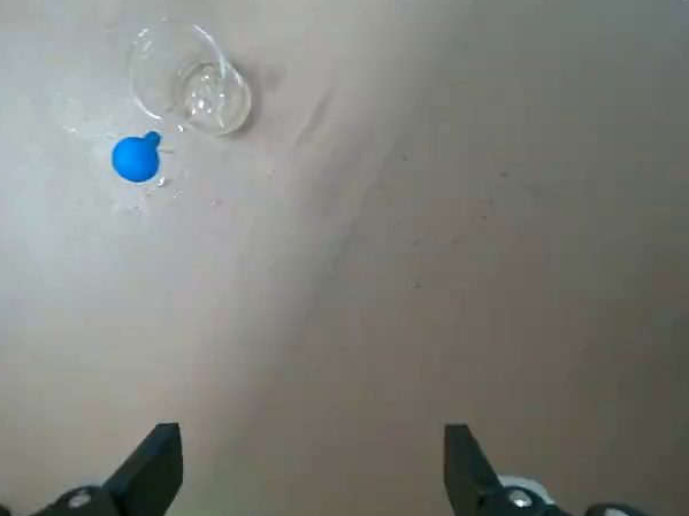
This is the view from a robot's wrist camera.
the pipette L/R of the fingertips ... Left.
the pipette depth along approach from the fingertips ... 195 mm.
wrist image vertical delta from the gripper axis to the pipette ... Up 120 mm.
